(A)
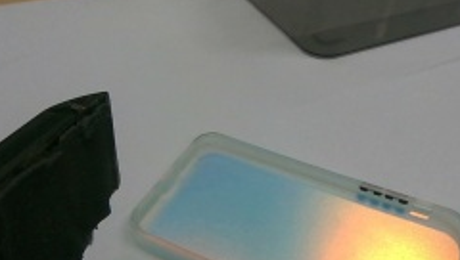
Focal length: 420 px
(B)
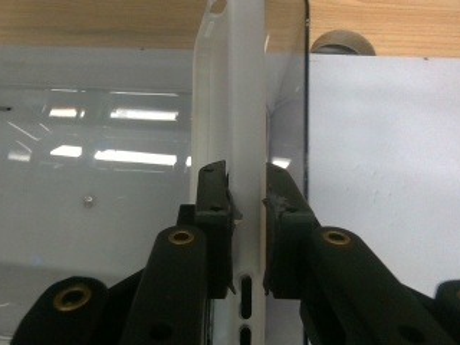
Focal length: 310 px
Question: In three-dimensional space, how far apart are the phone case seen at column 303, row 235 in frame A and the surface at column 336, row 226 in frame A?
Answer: 0.7 inches

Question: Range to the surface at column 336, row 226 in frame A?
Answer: 7.9 inches

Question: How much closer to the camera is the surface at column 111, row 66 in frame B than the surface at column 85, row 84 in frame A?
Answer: 2.8 inches

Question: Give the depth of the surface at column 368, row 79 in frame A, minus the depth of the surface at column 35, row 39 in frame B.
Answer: 2.1 inches

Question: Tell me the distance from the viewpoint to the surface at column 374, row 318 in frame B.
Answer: 2.0 inches

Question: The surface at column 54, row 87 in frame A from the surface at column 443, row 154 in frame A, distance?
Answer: 10.0 inches

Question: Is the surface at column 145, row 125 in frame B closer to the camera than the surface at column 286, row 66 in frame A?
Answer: Yes

